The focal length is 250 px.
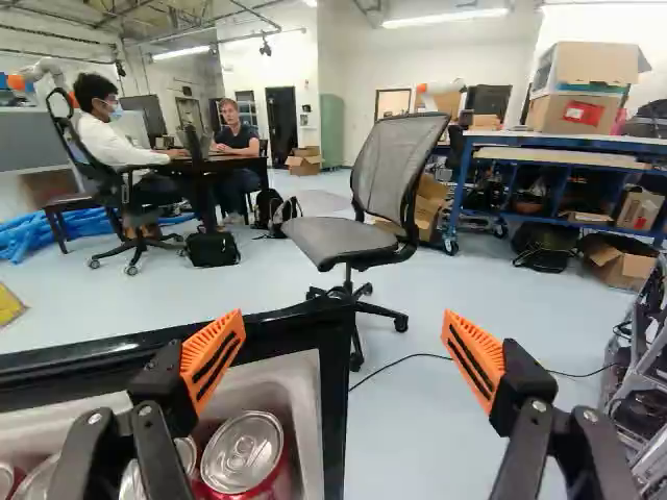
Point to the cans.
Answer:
[242,453]

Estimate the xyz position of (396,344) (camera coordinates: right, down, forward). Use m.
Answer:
(0.264, 0.427, 1.260)

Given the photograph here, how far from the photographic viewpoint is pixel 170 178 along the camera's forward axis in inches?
73.84

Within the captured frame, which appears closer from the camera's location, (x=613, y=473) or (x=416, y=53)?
(x=613, y=473)

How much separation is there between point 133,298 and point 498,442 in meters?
2.036

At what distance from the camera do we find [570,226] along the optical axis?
79.78 inches

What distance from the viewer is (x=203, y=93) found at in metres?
6.636

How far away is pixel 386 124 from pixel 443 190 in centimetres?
127.5

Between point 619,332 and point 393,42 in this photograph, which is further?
point 393,42

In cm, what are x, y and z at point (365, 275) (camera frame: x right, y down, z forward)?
(15.8, 11.7, 188.2)

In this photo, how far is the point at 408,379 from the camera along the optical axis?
107.4cm

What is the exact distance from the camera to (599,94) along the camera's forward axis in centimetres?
148.2

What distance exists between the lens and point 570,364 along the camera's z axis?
3.831 feet

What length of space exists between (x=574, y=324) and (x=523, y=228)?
110.4cm

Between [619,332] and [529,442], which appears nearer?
[529,442]

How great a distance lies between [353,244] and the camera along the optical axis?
3.264 ft

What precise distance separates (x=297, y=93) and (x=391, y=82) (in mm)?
2402

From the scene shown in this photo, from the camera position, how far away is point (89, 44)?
5.011 metres
